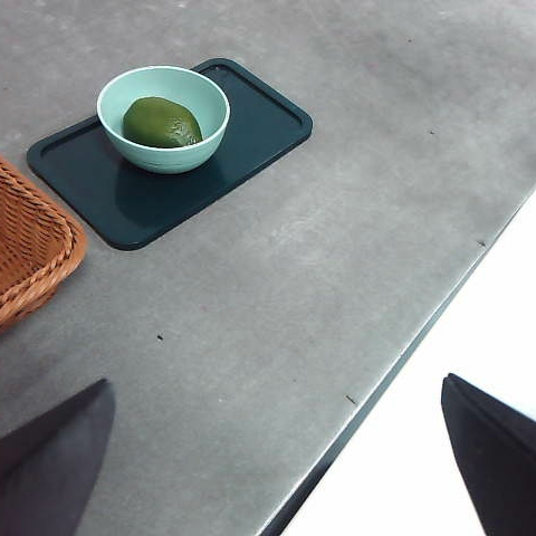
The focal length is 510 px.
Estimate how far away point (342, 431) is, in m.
0.383
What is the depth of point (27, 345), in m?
0.391
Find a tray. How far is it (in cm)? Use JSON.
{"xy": [131, 206], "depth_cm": 47.7}
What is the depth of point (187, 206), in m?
0.484
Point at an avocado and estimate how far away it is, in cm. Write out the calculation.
Pixel: (155, 122)
Opposite edges: (123, 122), (198, 122)
Apparent size = 198 - 123 = 75 px
Actual size ≈ 7.1 cm
Distance = focal length * actual size / apparent size = 510 * 7.1 / 75 = 48.3 cm
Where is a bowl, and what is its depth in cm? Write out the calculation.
Pixel: (183, 86)
Opposite edges: (99, 98), (223, 136)
Apparent size = sqrt((223 - 99)^2 + (136 - 98)^2) = 130 px
Actual size ≈ 12.4 cm
Distance = focal length * actual size / apparent size = 510 * 12.4 / 130 = 48.6 cm
